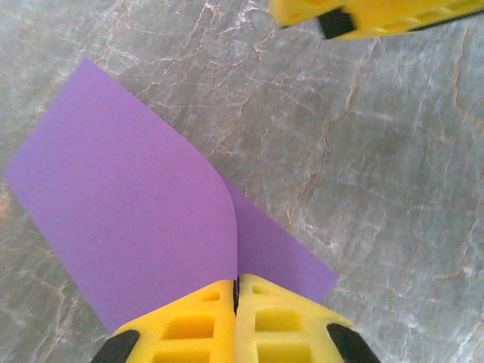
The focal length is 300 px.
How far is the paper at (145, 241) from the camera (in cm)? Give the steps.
Real size ≈ 9.7 cm
Opposite edges: (91, 303), (212, 168)
Size in pixels = √((212 − 91)² + (303 − 168)²) = 181 px
Distance from the camera = focal length × real size / size in pixels = 300 × 9.7 / 181 = 16.1 cm
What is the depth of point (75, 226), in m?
0.170
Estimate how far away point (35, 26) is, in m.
0.241
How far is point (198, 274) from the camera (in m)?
0.150
